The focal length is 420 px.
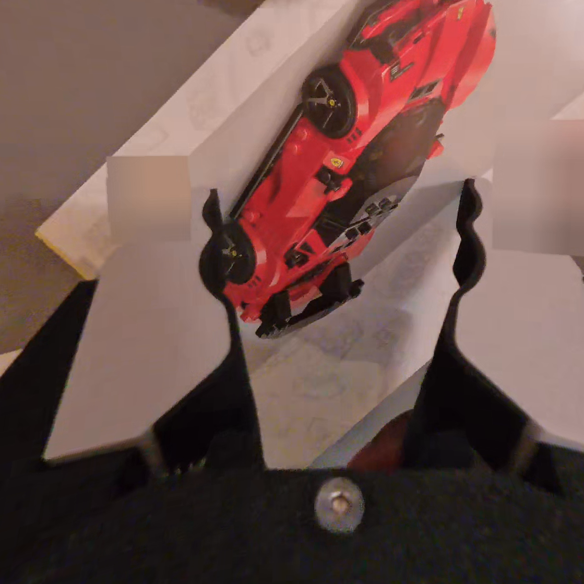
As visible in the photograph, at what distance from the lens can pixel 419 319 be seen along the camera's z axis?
0.509 ft

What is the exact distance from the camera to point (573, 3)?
107mm

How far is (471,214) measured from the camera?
11.0cm

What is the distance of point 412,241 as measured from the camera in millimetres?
144

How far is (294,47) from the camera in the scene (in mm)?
123

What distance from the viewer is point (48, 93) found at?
0.14 meters

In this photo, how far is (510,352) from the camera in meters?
0.07

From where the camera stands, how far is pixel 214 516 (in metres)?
0.06

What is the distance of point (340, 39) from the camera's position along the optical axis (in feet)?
0.39
